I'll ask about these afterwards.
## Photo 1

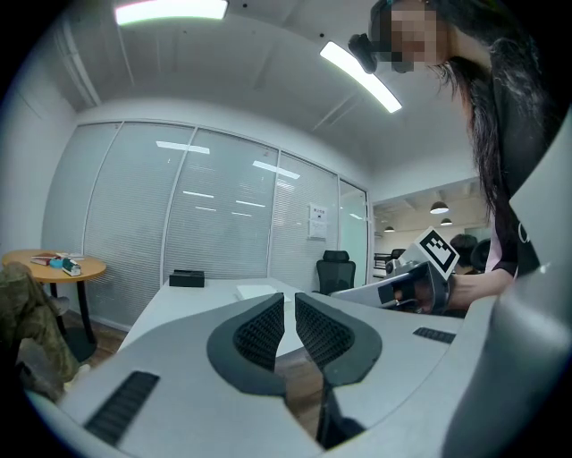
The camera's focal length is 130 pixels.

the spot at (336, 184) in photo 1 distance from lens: 203 cm
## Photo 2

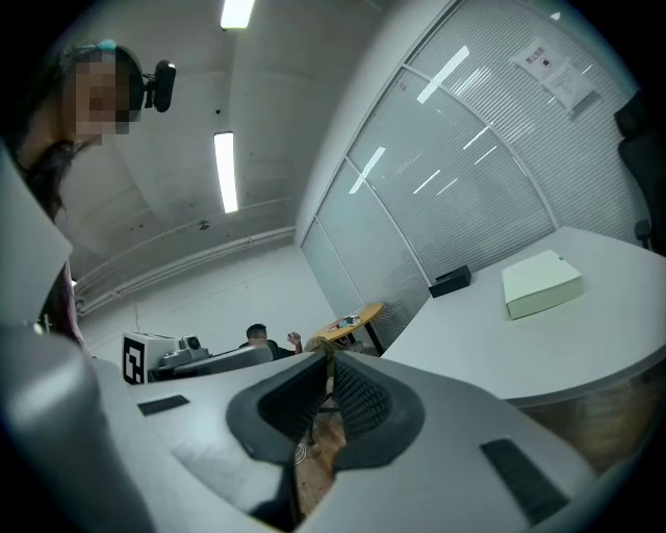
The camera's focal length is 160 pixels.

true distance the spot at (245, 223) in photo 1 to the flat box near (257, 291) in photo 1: 77 cm
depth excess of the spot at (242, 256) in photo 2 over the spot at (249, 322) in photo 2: 37 cm
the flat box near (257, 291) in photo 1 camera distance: 75 cm
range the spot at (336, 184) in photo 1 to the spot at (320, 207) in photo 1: 57 cm
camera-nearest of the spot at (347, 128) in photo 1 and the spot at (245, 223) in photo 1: The spot at (245, 223) in photo 1
